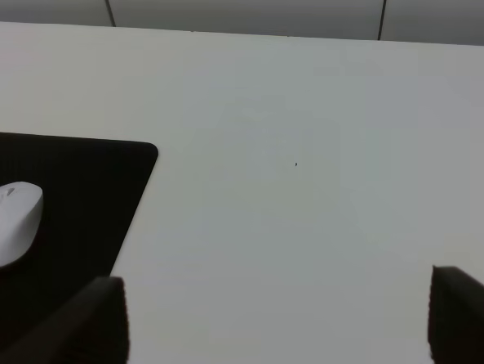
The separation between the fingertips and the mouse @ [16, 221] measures three hundred eighty millimetres.
